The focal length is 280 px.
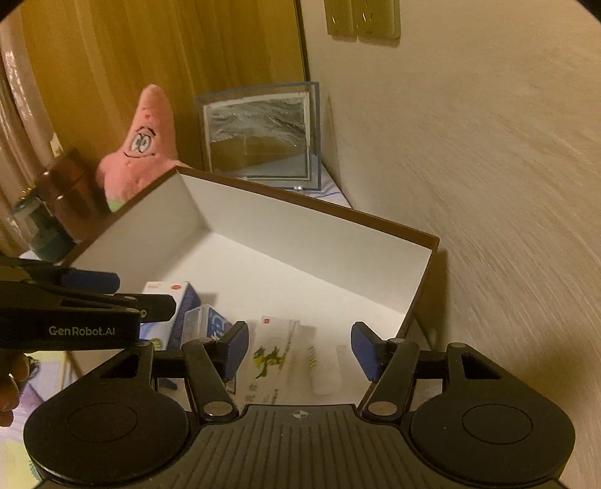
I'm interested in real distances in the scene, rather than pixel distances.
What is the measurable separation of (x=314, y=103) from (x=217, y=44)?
20.5cm

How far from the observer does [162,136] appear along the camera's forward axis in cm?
38.3

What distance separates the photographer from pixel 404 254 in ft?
0.718

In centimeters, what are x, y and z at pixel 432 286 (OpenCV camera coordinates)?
(12.4, 2.4, 24.0)

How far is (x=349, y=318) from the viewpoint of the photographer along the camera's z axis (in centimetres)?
29.0

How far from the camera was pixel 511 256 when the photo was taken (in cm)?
13.1

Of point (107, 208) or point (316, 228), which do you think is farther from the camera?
point (107, 208)

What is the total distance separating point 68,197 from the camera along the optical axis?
366 mm

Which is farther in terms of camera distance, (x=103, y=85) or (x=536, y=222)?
(x=103, y=85)

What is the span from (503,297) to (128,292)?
421 millimetres

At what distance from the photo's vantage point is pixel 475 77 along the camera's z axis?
4.38 inches

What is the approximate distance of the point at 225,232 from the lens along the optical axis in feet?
1.289

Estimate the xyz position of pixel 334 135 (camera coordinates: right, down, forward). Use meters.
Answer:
(0.056, -0.198, 0.410)

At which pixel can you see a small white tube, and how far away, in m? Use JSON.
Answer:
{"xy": [327, 372], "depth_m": 0.250}

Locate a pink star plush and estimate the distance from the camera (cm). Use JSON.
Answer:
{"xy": [147, 147], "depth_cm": 37.7}

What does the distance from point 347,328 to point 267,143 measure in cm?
30.7

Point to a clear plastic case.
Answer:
[205,324]

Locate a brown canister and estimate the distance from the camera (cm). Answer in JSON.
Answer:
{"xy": [71, 188], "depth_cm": 36.4}

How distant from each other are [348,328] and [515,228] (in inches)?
7.73

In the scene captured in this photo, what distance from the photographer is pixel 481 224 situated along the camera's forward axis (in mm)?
154

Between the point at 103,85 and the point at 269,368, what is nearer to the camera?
the point at 269,368
